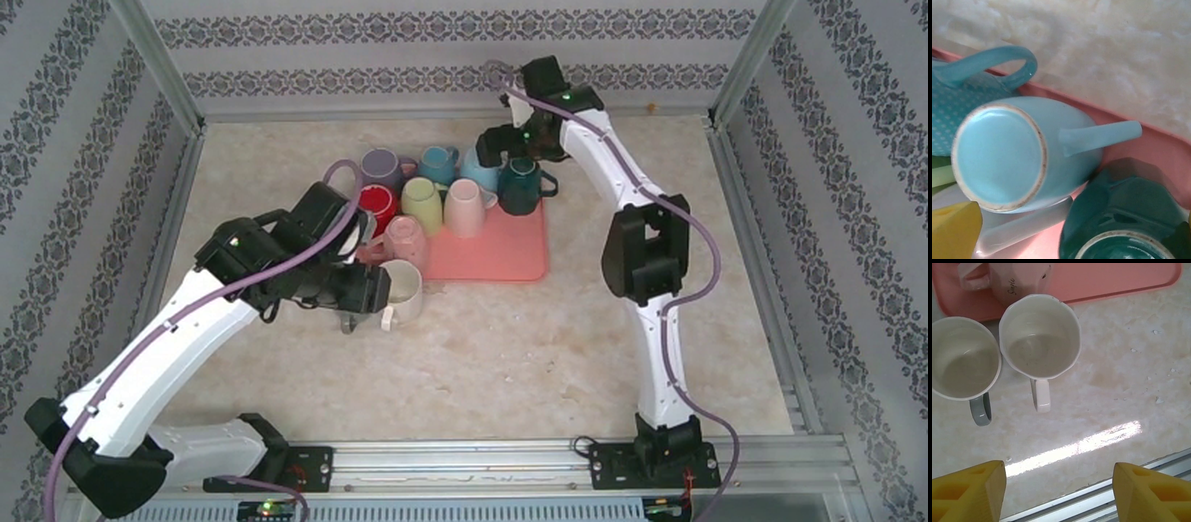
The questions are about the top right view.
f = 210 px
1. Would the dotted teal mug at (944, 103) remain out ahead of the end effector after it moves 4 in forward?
No
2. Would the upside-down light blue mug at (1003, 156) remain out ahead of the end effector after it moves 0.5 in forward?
Yes
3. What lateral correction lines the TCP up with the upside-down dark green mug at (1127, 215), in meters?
right: 0.018
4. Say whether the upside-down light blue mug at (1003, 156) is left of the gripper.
Yes
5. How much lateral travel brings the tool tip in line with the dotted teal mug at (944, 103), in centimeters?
left: 8.8
